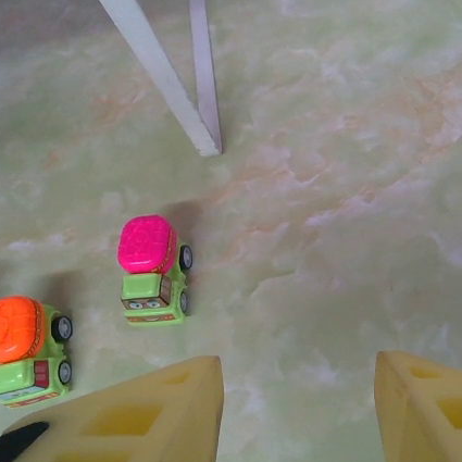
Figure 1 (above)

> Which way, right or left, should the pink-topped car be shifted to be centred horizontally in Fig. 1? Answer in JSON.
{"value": "right"}
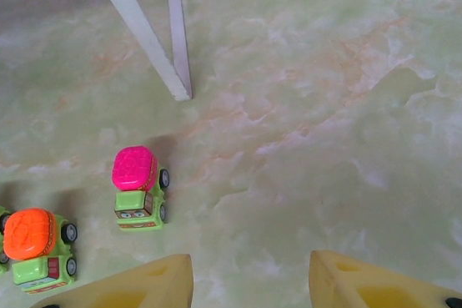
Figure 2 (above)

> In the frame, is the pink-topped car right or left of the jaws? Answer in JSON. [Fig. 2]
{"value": "left"}
